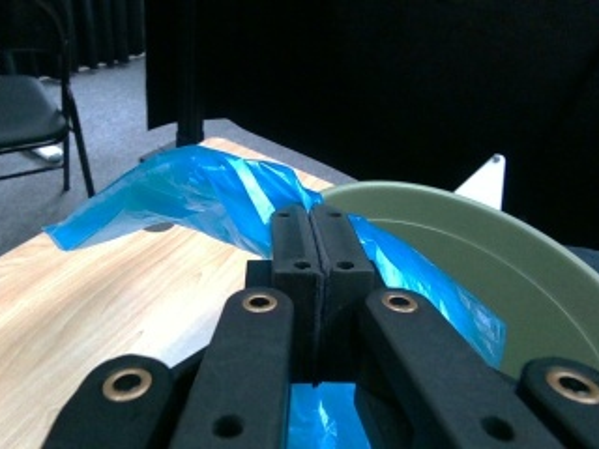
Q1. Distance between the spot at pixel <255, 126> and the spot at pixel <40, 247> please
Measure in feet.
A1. 4.2

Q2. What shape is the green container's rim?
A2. The rim is round.

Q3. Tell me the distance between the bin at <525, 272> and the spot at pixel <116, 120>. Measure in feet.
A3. 6.6

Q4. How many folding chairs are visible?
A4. Just one.

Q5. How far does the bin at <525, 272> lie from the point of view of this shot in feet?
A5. 1.0

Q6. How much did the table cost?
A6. Can't tell from the photo.

